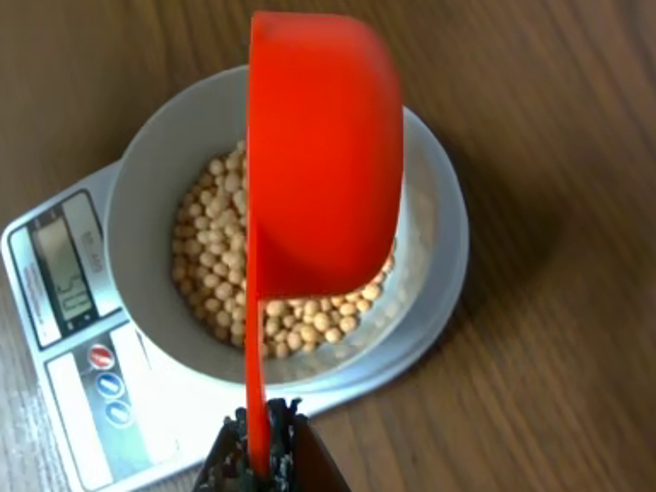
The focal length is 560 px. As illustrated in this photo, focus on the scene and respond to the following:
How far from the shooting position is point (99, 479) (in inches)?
9.53

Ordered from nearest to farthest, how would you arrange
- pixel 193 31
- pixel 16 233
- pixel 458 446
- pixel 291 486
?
pixel 291 486 → pixel 458 446 → pixel 16 233 → pixel 193 31

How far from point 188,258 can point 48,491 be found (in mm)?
146

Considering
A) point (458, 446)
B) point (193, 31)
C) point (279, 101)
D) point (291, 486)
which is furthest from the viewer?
point (193, 31)

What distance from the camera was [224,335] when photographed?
0.22 metres

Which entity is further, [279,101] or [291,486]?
[279,101]

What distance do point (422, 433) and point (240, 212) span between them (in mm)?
128

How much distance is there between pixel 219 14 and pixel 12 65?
13.2 centimetres

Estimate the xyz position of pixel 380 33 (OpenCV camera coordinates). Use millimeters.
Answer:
(26, -112, 302)

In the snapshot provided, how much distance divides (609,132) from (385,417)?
16.9cm

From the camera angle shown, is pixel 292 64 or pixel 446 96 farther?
pixel 446 96

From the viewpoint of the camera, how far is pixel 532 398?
0.833ft

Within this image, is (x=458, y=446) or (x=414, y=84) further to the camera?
(x=414, y=84)

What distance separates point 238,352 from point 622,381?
0.17 m

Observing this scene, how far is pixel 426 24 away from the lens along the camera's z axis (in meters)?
0.30

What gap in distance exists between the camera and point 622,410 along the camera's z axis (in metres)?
0.25

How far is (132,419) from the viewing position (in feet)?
0.80

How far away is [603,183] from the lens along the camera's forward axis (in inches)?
10.80

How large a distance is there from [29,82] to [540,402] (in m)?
0.32

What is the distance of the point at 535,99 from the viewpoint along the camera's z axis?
11.28 inches

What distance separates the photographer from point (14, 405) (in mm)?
270

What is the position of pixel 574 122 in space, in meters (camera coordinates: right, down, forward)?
(0.115, -0.058, 0.282)

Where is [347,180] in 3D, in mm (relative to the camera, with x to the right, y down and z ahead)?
(3, -12, 101)
